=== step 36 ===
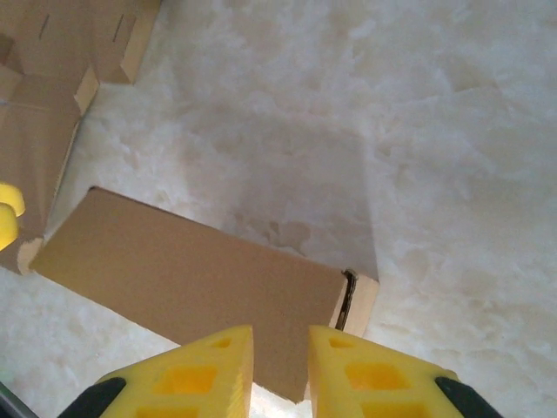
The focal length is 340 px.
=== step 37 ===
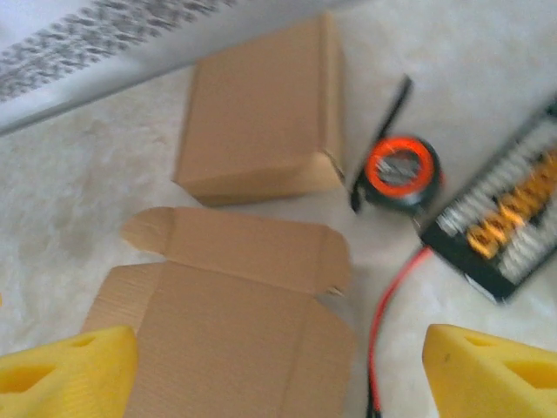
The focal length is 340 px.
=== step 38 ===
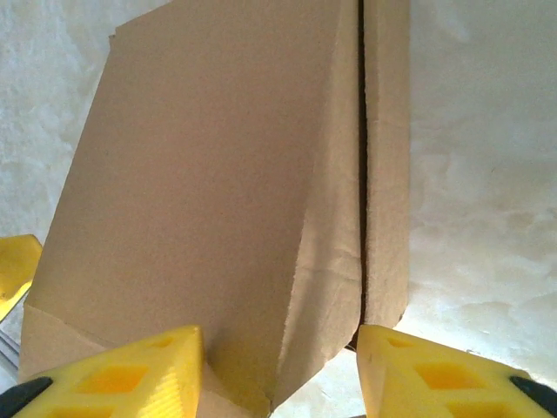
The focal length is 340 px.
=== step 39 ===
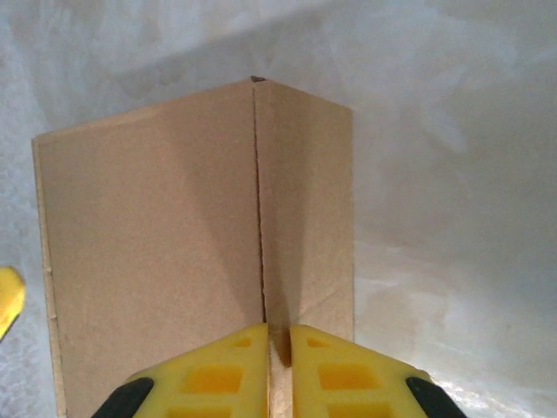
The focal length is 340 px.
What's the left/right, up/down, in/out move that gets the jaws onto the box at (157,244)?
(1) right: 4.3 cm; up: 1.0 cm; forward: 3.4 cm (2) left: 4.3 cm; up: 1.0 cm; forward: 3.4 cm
(2)
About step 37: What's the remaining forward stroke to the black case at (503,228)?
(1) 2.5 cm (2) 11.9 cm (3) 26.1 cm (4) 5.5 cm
(2)
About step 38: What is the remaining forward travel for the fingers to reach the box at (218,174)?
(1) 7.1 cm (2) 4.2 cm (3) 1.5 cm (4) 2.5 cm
(2)
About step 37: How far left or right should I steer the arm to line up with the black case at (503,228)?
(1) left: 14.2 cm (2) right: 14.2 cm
(2)
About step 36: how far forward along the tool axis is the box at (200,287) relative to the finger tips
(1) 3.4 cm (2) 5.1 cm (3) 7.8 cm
(2)
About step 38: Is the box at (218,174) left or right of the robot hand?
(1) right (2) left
(2)
